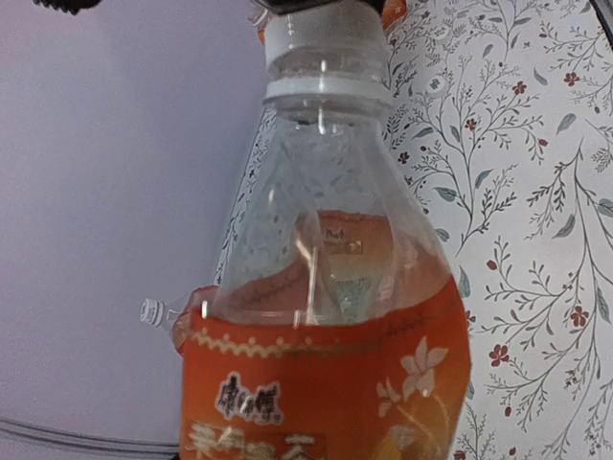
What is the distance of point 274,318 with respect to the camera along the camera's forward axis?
1.82 inches

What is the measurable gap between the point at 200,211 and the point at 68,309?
1.147ft

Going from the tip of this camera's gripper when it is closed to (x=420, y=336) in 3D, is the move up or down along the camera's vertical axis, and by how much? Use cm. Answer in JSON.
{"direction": "up", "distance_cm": 3.3}

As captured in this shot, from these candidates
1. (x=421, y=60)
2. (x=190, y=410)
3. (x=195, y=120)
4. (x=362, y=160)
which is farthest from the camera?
(x=195, y=120)

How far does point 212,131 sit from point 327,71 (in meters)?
0.710

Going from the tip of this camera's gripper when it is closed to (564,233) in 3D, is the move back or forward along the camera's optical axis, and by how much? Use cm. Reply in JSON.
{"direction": "forward", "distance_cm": 12.5}

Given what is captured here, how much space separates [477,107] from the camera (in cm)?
32.4

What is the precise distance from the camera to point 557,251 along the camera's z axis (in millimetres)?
219

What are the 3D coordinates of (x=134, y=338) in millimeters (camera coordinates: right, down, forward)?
(-343, 228, 576)

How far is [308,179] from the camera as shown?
0.198 ft

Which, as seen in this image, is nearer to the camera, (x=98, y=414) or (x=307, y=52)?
(x=307, y=52)

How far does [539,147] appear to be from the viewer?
255mm

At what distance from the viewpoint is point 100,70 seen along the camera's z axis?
0.544 meters

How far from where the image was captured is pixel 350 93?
61 mm

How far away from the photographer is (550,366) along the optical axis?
7.62 inches

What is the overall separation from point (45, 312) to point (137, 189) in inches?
12.23

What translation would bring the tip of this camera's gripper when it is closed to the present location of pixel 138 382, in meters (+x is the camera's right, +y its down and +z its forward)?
(-0.344, 0.274, 0.473)

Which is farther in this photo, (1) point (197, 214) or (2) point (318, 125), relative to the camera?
(1) point (197, 214)

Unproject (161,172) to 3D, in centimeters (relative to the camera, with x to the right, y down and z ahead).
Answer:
(-29.8, -11.3, 63.4)

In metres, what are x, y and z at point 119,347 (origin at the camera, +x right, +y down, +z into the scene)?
(-0.369, 0.242, 0.552)

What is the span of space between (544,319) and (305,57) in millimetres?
273

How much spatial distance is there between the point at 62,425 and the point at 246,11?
3.647 feet

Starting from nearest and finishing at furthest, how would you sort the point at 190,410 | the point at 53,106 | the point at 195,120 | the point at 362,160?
the point at 190,410, the point at 362,160, the point at 53,106, the point at 195,120

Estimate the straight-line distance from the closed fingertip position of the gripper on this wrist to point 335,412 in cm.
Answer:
5.9

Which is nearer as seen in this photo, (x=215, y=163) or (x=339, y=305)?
(x=339, y=305)

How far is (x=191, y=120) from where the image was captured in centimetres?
67.9

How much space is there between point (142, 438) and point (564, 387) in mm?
752
